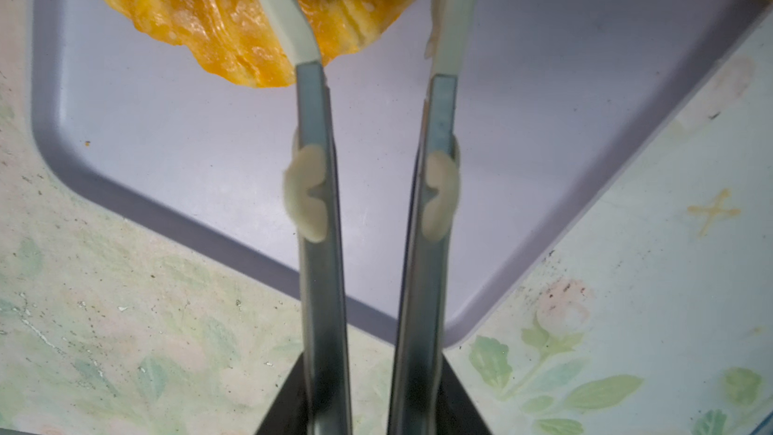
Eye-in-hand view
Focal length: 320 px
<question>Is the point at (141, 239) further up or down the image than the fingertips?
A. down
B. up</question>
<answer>B. up</answer>
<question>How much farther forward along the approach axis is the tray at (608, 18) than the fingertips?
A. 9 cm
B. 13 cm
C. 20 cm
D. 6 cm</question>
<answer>A. 9 cm</answer>
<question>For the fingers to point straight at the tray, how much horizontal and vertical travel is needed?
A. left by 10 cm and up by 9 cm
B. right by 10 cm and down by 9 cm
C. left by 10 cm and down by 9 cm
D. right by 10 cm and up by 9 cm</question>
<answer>D. right by 10 cm and up by 9 cm</answer>
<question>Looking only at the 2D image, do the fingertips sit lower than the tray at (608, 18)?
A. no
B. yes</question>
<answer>B. yes</answer>
